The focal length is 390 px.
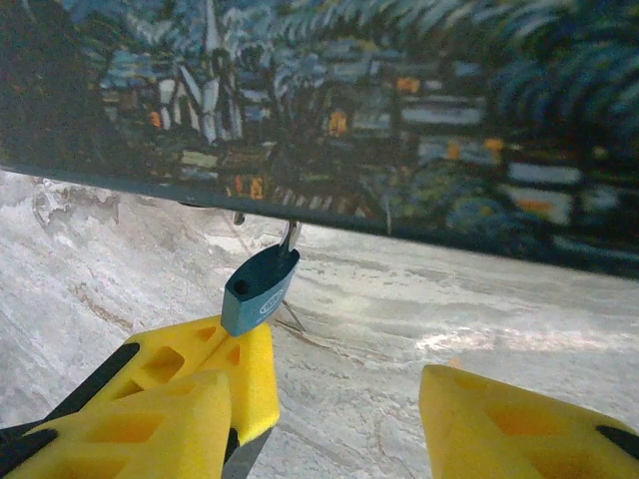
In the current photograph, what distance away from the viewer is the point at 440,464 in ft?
0.265

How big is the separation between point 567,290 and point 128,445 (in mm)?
112

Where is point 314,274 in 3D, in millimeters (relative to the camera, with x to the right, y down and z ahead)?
(-3, 14, 155)

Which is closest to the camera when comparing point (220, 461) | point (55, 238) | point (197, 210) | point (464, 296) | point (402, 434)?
point (220, 461)

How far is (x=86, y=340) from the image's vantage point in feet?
0.930

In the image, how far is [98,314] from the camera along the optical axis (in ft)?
0.861

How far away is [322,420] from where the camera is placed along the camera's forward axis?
0.578ft

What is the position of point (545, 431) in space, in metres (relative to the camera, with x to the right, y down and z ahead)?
(0.039, 0.034, 0.068)

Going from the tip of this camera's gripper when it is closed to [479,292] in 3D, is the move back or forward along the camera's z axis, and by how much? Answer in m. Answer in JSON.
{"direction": "forward", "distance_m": 0.029}

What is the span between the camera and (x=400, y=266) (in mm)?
134

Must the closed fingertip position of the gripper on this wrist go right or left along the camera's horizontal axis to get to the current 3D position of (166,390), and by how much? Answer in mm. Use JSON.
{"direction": "left", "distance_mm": 33}

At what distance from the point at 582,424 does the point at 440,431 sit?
0.086 ft

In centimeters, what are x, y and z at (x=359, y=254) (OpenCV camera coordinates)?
(1.4, 0.6, 14.2)

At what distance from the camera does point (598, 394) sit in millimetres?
112

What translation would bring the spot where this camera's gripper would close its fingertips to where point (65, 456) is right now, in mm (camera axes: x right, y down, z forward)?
(-40, -3, -35)

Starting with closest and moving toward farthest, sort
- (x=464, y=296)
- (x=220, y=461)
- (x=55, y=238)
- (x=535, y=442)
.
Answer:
(x=535, y=442) → (x=220, y=461) → (x=464, y=296) → (x=55, y=238)

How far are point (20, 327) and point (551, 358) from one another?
16.31 inches

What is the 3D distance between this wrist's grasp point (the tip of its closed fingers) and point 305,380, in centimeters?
8.6

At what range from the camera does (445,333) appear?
0.132 m

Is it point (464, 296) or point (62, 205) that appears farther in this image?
point (62, 205)

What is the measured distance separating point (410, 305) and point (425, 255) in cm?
2.0

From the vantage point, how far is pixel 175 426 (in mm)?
66

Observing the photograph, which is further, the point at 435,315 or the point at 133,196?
the point at 133,196

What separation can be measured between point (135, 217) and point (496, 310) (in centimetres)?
18.0

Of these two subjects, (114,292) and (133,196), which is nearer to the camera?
(133,196)

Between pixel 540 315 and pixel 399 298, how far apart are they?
4.4 centimetres

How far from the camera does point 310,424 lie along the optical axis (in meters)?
0.182
